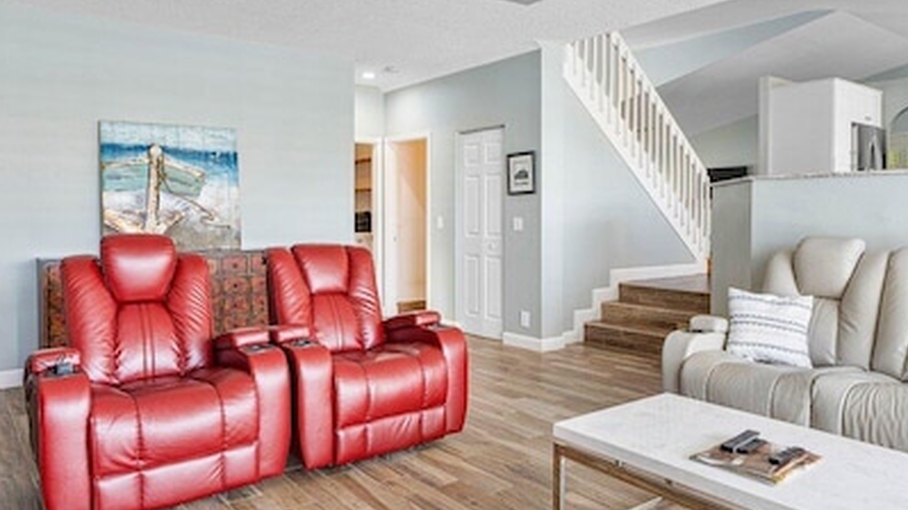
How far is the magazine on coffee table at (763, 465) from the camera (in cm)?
205.1
